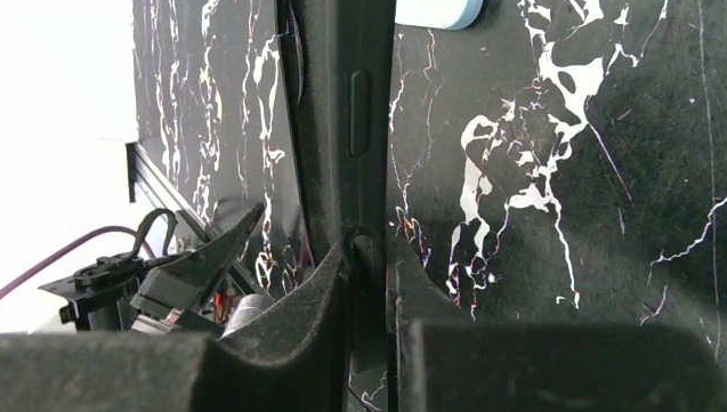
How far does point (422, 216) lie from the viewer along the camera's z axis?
0.842 feet

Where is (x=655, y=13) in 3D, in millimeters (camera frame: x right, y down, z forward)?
(94, -62, 150)

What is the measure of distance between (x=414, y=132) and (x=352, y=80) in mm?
168

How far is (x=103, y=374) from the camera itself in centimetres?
3.3

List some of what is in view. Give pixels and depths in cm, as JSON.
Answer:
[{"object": "black phone case", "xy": [353, 85], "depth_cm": 8.6}]

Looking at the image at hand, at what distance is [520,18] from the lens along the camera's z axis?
189 millimetres

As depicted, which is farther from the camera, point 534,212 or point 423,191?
point 423,191

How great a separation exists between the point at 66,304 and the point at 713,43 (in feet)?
1.50

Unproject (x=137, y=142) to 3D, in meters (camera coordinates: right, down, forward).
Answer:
(-0.311, -0.089, 0.703)

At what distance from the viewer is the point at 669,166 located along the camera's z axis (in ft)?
0.51

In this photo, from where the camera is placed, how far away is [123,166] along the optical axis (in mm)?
724

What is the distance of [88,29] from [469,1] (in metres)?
0.59

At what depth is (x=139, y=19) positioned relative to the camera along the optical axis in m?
0.59

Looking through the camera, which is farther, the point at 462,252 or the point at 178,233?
the point at 178,233

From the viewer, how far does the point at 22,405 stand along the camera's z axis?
0.03 meters

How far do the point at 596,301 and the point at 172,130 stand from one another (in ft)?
1.65

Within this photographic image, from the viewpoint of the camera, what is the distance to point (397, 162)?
0.27m

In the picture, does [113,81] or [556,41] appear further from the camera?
[113,81]
